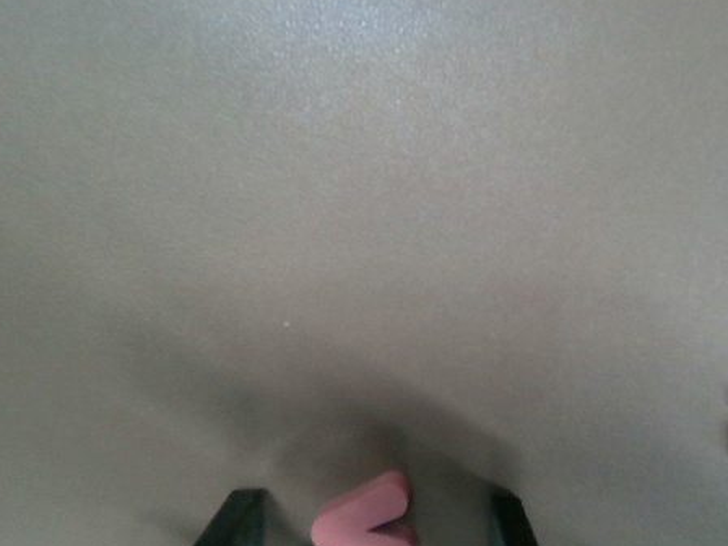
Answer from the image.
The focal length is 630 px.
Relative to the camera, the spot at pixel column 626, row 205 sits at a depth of 13.9 cm.
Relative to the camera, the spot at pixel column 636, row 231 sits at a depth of 13.9 cm.
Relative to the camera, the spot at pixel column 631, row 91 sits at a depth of 13.7 cm.
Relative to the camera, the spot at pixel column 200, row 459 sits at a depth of 15.8 cm.
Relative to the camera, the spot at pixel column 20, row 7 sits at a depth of 15.5 cm.
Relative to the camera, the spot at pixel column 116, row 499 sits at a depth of 16.2 cm.
